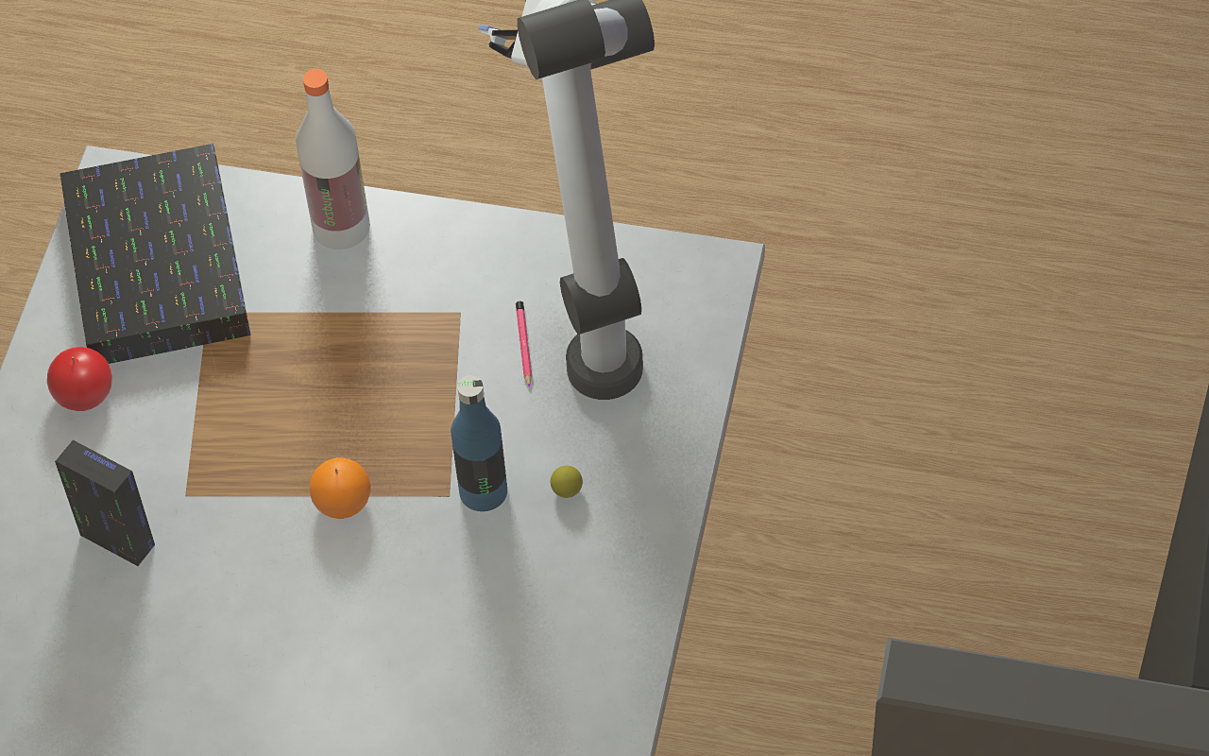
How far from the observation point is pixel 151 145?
15.836 ft

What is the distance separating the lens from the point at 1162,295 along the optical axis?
15.065 ft

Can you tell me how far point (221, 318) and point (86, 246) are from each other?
218mm

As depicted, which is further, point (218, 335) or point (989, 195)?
point (989, 195)

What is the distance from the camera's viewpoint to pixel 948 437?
14.629 ft

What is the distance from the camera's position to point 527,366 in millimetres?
3760

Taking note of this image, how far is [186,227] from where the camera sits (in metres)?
3.85

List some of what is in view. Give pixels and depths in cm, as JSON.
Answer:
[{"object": "pencil", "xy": [523, 341], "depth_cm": 378.2}]

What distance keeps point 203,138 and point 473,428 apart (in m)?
1.47

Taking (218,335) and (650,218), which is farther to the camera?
(650,218)

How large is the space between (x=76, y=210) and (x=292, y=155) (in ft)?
3.15

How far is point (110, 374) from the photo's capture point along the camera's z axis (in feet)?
12.26

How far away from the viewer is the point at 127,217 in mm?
3864

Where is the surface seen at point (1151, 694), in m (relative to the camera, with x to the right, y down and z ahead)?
(0.484, 0.280, 2.634)

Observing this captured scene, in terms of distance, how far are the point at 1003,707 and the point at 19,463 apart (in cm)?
154.4

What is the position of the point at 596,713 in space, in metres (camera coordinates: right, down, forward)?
(-0.009, 0.393, 3.491)

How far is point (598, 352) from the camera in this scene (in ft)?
12.09
